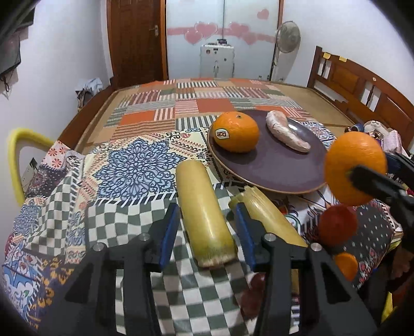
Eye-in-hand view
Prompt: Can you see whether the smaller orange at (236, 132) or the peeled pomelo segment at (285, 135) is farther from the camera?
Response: peeled pomelo segment

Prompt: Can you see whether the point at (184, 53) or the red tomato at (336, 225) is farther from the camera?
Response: point at (184, 53)

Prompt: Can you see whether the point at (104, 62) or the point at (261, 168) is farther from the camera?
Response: point at (104, 62)

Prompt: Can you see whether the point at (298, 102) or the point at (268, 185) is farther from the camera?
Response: point at (298, 102)

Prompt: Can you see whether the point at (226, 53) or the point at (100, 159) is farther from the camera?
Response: point at (226, 53)

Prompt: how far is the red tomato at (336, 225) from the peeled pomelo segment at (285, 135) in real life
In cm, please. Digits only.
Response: 15.5

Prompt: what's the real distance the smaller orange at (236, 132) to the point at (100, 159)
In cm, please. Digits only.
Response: 22.0

